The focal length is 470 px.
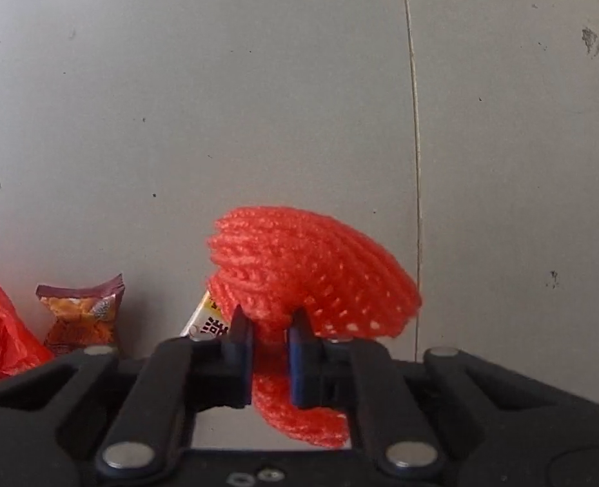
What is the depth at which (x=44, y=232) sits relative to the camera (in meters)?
0.290

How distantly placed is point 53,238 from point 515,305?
31.3cm

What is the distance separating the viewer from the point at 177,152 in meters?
0.298

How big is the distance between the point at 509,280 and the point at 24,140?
347mm

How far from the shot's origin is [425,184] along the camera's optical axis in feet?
1.013

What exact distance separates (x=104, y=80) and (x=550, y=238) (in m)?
0.329

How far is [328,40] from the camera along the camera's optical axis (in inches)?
12.12

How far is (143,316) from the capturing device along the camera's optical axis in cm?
29.1

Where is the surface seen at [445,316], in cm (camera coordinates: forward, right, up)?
(30.5, 9.5, -4.8)

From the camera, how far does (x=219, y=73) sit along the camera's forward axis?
30.2 cm

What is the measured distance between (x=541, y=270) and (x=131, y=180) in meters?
0.285

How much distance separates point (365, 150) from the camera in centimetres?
30.6

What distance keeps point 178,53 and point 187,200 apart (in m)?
0.100

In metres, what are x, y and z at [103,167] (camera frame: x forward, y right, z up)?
(0.295, -0.127, 0.049)

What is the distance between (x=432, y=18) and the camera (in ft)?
1.031

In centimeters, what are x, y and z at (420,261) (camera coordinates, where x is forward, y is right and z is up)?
(30.6, 7.8, -1.2)

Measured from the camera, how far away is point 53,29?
295mm

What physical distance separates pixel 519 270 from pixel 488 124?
103mm
